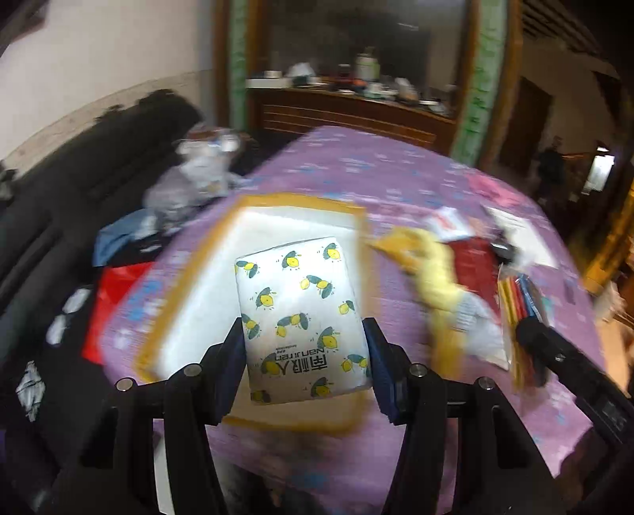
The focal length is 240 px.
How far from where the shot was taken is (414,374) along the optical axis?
73 mm

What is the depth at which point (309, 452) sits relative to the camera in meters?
0.151

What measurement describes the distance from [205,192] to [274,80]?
763 millimetres

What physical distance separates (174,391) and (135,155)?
114.6 cm

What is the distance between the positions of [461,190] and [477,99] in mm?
1017

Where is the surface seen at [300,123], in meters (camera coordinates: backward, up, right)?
(-1.219, 0.761, -0.022)

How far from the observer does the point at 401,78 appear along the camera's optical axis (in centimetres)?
96.9

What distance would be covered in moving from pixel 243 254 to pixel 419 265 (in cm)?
21.9

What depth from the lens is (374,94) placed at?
100.4 cm

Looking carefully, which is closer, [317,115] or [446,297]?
[446,297]

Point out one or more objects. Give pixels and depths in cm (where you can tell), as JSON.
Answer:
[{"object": "dark sofa", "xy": [78, 178]}, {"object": "yellow cloth", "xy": [431, 274], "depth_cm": 25.7}, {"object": "crumpled plastic bag", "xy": [194, 178], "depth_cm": 89.8}, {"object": "dark red packet", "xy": [476, 261], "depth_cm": 27.3}, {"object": "tissue pack", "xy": [302, 317], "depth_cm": 10.0}, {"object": "purple tablecloth", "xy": [396, 178], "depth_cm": 50.4}]

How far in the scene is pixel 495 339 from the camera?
0.200 m

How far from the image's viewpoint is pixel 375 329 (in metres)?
0.102

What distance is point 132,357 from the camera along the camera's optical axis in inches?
7.36

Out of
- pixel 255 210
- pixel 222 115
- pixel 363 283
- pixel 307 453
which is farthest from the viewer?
pixel 222 115

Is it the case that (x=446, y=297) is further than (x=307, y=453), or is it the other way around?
(x=446, y=297)

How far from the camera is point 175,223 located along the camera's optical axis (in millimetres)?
776

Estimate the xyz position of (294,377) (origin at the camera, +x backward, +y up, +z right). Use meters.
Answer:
(-0.089, -0.047, -0.004)
